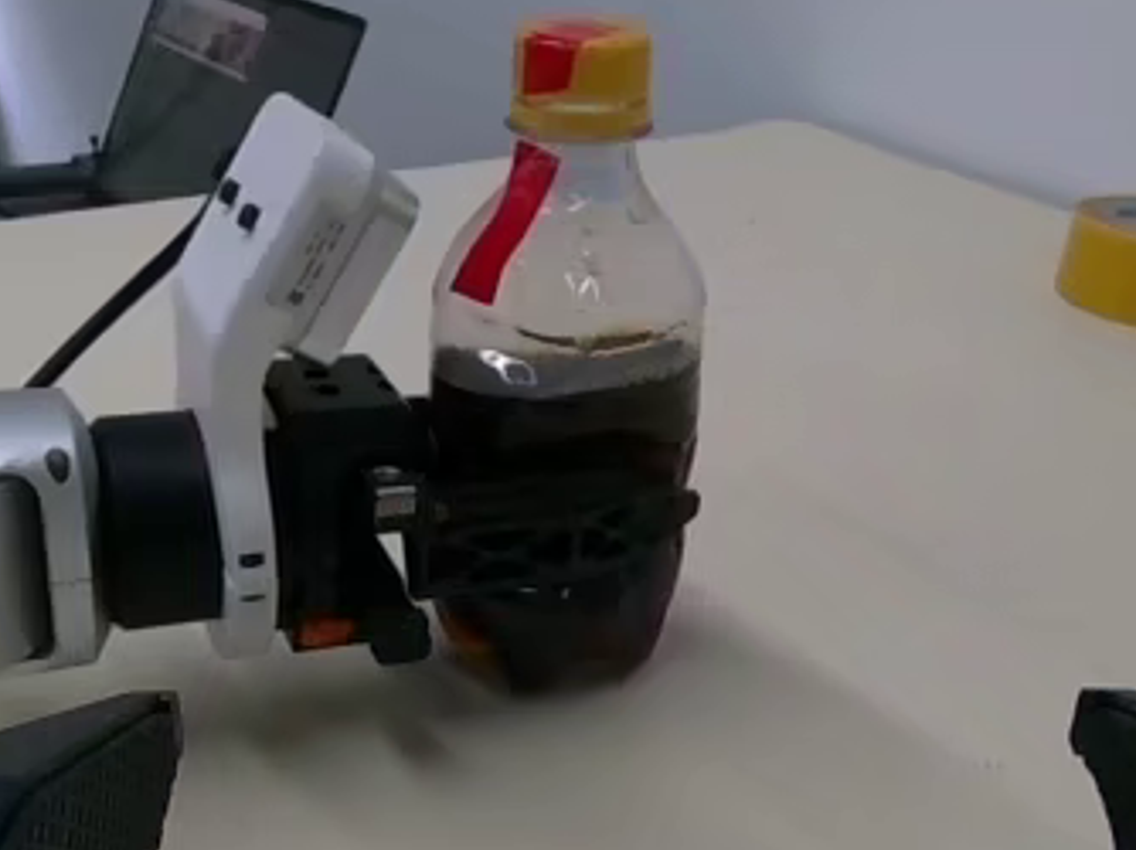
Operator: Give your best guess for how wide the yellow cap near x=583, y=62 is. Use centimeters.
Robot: 2.8
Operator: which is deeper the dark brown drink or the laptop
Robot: laptop
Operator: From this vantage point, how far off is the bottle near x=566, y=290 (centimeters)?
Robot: 30.1
